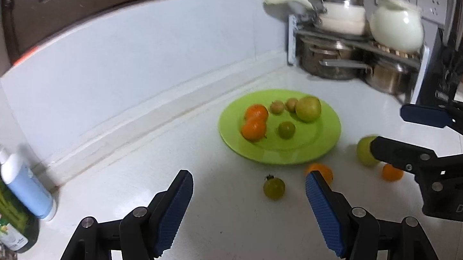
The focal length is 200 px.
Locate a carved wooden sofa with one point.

not in this picture

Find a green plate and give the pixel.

(322, 142)

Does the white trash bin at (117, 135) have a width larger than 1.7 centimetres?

white trash bin not found

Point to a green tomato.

(274, 188)

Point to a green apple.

(365, 151)

